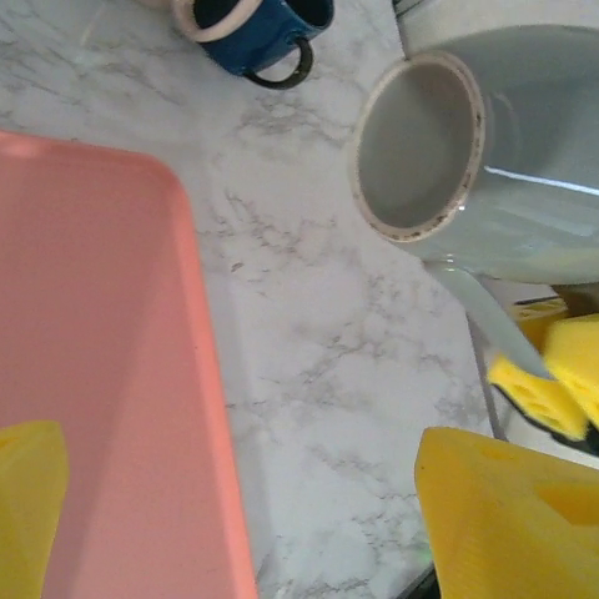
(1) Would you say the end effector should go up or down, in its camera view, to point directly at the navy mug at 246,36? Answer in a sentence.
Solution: To point straight at the navy mug at 246,36, the robot's hand shifts in its camera picture up.
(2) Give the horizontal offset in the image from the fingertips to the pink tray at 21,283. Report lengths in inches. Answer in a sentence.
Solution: Centering the tool tip on the pink tray at 21,283 calls for a sideways translation of 4.8 in to the left.
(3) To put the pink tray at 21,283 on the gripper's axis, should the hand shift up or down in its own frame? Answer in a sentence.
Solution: For pointing at the pink tray at 21,283, the required vertical shift in the end effector's frame is down.
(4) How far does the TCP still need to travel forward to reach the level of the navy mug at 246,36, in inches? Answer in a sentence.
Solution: For the fingertips to be even with the navy mug at 246,36, the arm must advance 14.2 in.
